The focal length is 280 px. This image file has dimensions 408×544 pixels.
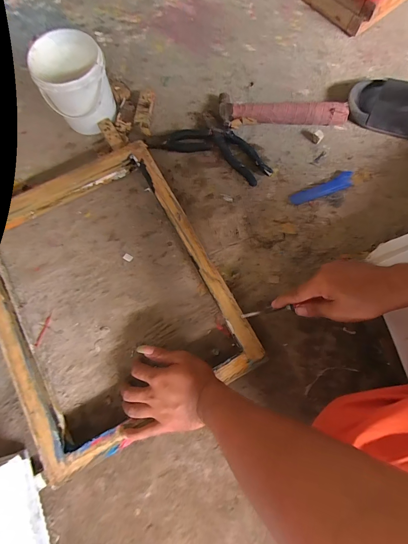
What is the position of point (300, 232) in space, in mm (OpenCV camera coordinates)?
(181, -74, 520)

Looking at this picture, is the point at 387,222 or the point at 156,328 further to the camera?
the point at 387,222

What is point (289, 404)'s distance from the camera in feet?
1.476

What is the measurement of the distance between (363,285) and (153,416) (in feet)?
1.085

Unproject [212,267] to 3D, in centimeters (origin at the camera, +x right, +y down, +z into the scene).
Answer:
(1.5, -0.8, 47.1)

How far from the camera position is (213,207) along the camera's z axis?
1.767ft

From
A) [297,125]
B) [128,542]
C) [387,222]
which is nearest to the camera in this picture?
[128,542]

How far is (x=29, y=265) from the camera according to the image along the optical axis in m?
0.503

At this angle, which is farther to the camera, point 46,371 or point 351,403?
point 46,371

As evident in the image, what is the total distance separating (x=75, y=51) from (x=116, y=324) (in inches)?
19.47

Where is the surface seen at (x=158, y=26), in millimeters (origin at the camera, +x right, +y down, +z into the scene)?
(-103, -555, 629)

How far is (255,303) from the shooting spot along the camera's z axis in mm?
486

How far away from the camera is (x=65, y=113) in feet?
1.688

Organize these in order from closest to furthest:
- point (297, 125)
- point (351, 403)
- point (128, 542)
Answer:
point (351, 403) < point (128, 542) < point (297, 125)

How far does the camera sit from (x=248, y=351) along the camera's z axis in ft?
1.432

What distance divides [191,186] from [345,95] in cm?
41.1

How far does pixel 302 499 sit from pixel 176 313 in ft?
1.120

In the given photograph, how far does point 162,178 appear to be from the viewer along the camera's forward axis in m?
0.505

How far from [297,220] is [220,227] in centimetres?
14.9

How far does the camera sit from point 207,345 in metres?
0.477

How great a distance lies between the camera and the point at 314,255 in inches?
20.09

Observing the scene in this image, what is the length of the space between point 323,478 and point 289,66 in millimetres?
746

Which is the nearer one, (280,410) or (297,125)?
(280,410)
